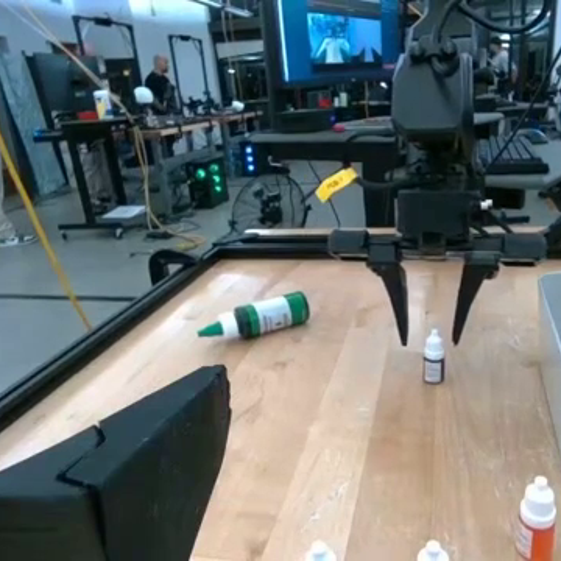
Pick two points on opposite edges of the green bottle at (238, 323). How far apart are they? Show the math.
Real span ≈ 11.9 cm
Edge pixels: (198, 334), (307, 306)
Span in the image = √((307 − 198)² + (334 − 306)²) = 113 px
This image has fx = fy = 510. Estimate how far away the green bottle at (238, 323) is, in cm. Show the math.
Depth = focal length × real span ÷ span in the image = 510 × 11.9 ÷ 113 = 53.7 cm
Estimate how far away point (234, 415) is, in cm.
41.7
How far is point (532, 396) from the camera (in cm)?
41.4
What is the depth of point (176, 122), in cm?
394.3
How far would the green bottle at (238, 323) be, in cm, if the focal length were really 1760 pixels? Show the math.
Depth = focal length × real span ÷ span in the image = 1760 × 11.9 ÷ 113 = 185.3 cm
